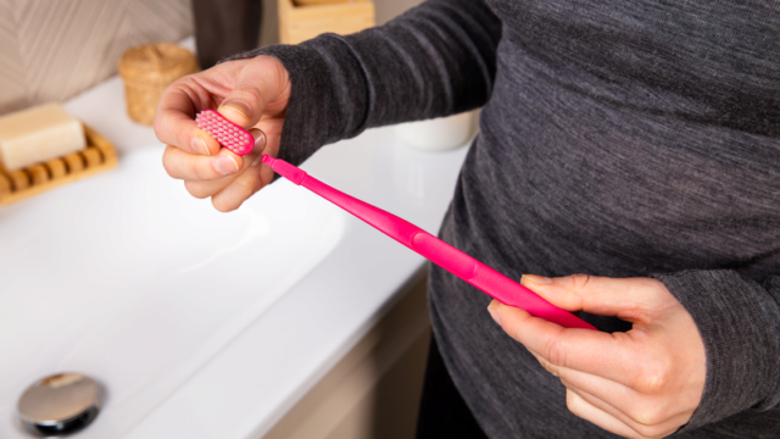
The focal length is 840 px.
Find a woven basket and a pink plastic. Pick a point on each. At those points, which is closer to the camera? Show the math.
Woven basket: at (151, 76), depth ≈ 64.6 cm
Pink plastic: at (435, 250), depth ≈ 34.0 cm
Depths: 34.0 < 64.6
Closer to the camera: pink plastic
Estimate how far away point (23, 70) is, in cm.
63.4
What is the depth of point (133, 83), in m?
0.650
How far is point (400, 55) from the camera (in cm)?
45.3
